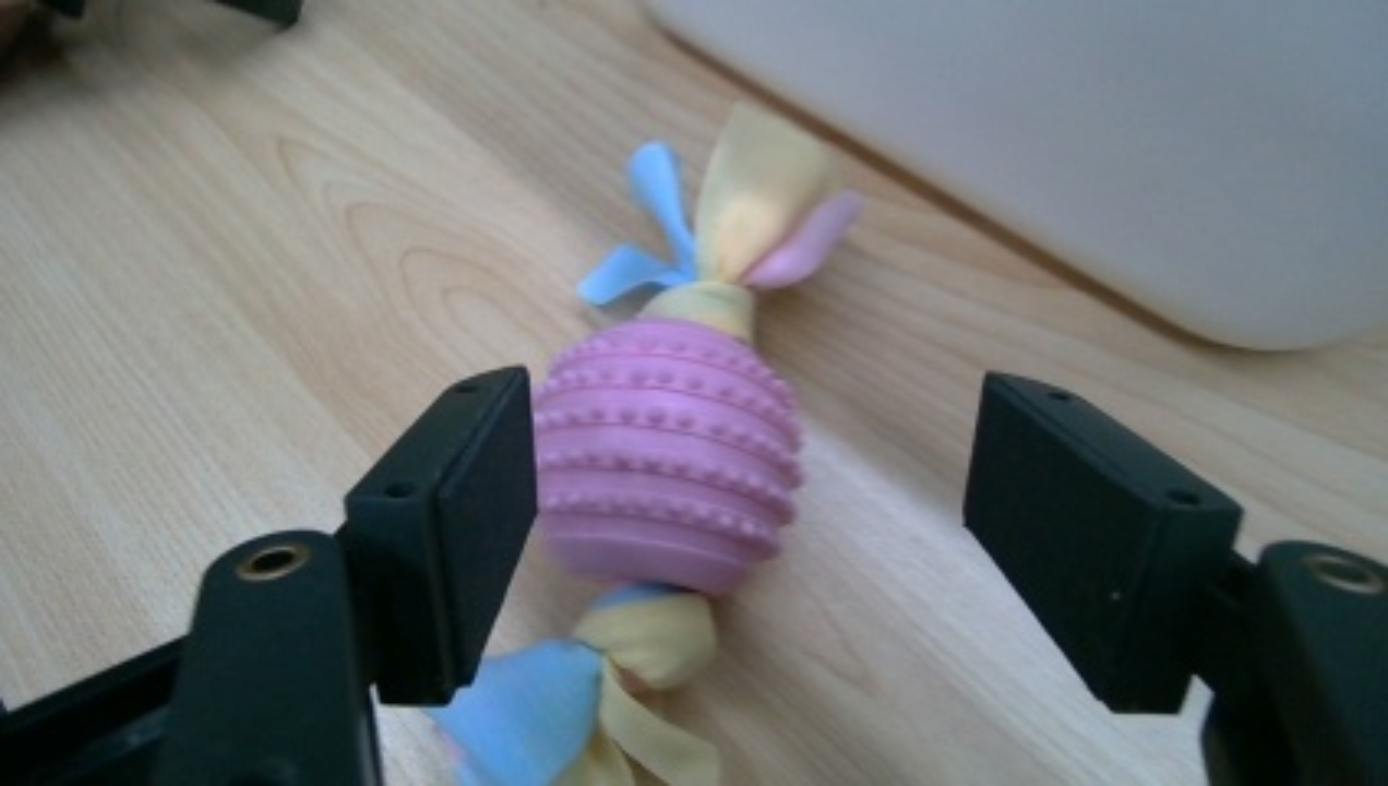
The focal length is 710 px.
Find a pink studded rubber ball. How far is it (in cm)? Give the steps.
Location: (666, 427)
Opposite edges: (648, 578), (684, 322)
Apparent span = √((684 − 648)² + (578 − 322)²) = 259 px
Actual span ≈ 4.6 cm
Depth = focal length × actual span ÷ apparent span = 710 × 4.6 ÷ 259 = 12.6 cm
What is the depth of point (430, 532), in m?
0.068
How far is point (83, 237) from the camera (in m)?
0.229
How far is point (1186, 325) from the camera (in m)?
0.176
